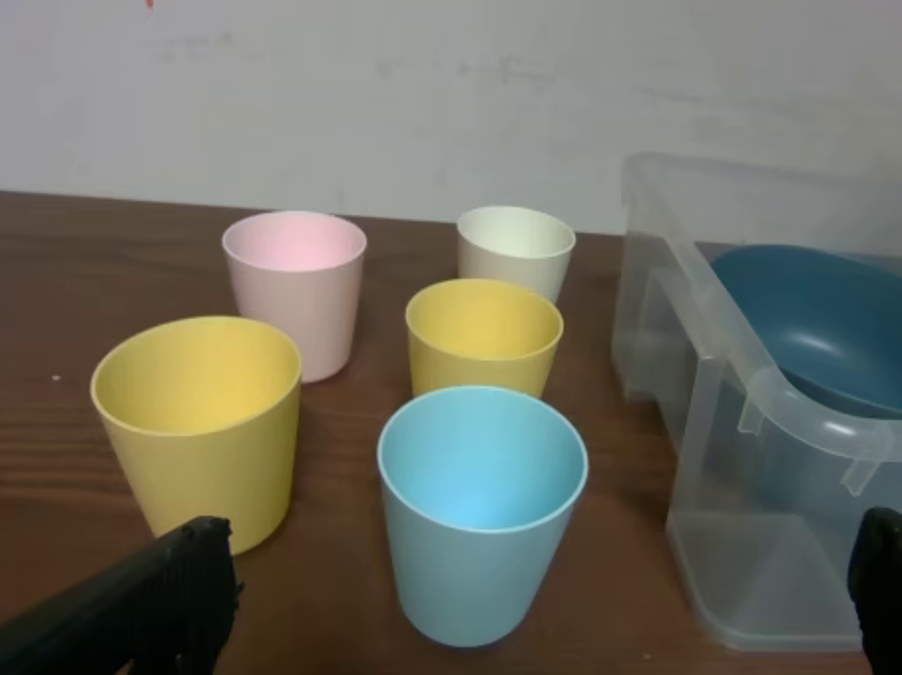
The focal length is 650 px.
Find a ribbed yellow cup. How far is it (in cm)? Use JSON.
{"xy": [196, 385], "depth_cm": 29.3}
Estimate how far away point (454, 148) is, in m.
0.574
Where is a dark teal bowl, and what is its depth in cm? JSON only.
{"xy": [887, 353], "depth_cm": 39.7}
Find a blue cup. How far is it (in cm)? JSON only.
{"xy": [482, 454], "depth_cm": 27.7}
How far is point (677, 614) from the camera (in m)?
0.284
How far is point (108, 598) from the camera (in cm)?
6.9
